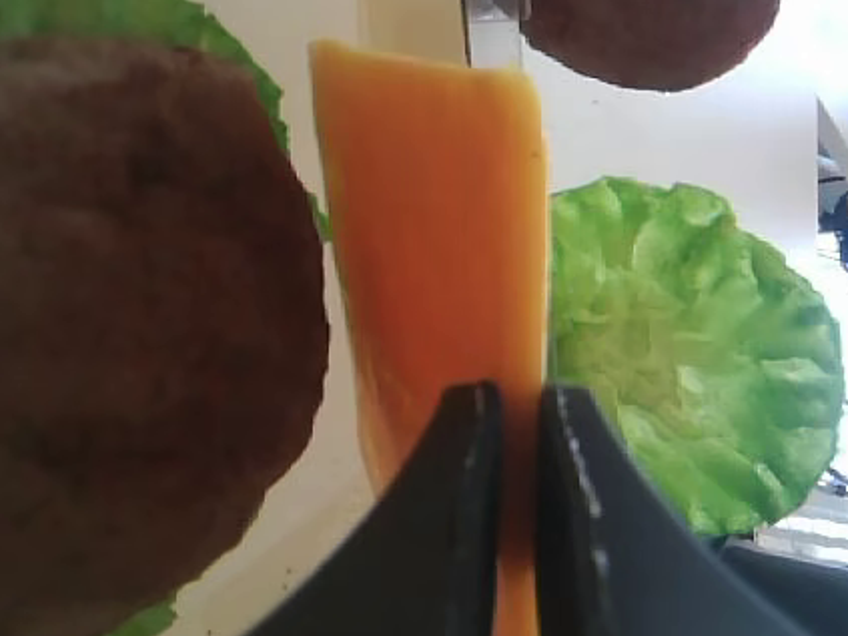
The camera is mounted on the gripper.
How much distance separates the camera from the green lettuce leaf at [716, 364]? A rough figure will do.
0.30 m
